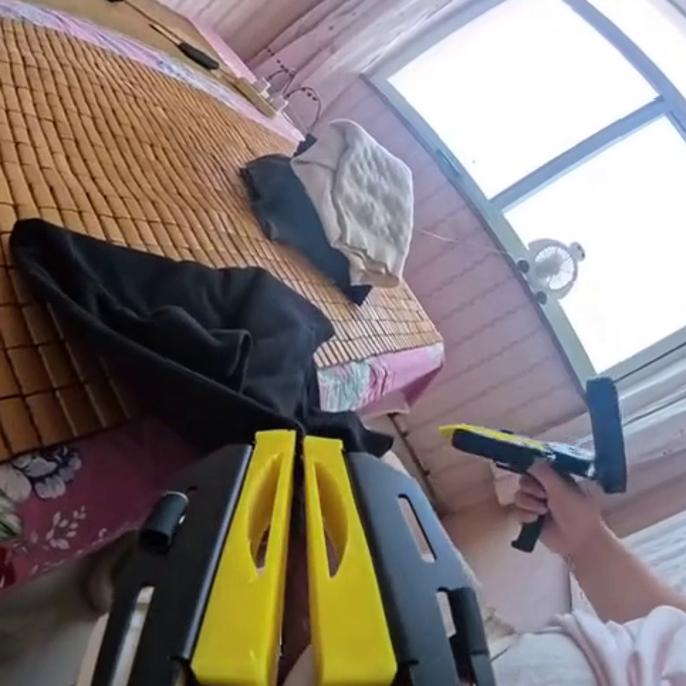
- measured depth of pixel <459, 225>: 2.1 m
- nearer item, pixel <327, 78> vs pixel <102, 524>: pixel <102, 524>
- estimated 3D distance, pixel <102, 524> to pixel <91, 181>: 0.4 m
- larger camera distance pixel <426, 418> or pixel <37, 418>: pixel <426, 418>
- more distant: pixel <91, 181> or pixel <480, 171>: pixel <480, 171>
